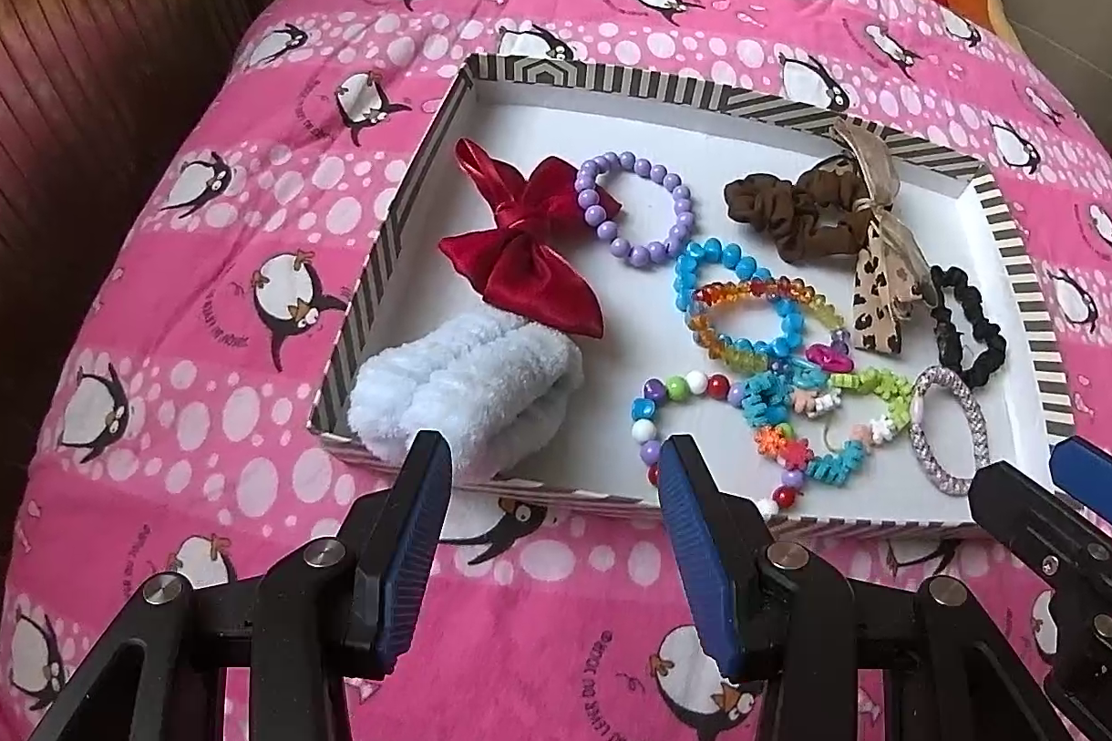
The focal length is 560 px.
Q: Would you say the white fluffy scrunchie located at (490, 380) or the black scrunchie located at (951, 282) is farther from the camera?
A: The black scrunchie is deeper.
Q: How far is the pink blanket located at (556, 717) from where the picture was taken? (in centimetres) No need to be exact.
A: Looks like 16 centimetres.
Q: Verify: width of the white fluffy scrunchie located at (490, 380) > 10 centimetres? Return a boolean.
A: false
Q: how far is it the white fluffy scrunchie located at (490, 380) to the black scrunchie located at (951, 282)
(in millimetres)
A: Around 252 millimetres, point to point.
